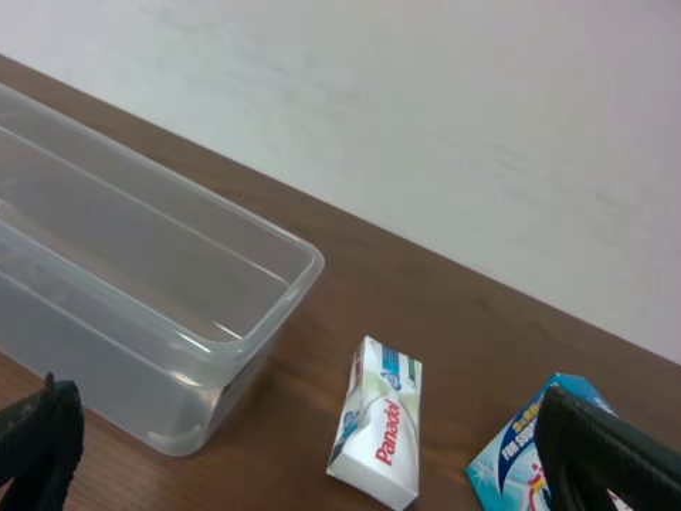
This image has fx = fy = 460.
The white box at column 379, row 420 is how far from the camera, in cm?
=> about 29.2 cm
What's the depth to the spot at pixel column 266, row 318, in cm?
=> about 22.8 cm
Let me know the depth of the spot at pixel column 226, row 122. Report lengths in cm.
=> about 62.7 cm
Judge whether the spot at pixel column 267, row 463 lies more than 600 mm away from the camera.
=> no
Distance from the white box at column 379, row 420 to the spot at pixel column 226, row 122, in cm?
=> about 47.8 cm
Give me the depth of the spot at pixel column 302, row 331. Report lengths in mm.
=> about 387 mm
